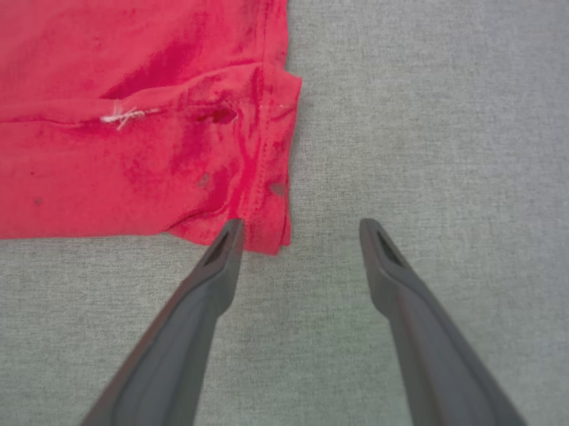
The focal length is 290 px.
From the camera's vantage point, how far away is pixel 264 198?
13.2 cm

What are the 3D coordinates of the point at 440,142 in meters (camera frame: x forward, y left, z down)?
(0.148, -0.082, -0.037)

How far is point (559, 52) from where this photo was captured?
16.0 cm

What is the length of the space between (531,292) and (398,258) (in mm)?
111

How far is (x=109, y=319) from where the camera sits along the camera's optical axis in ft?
0.45

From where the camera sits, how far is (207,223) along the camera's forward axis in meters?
0.14

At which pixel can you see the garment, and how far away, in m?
(97, 148), 0.141 m

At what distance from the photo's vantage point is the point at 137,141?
139mm

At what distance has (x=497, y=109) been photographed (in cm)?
15.2

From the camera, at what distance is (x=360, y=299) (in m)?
0.14

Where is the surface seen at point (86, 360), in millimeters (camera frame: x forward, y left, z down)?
(136, 92, 69)

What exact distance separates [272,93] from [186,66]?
5.1 centimetres

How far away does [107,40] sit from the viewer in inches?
5.91

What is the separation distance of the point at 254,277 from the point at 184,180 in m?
0.06

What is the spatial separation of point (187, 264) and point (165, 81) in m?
0.09
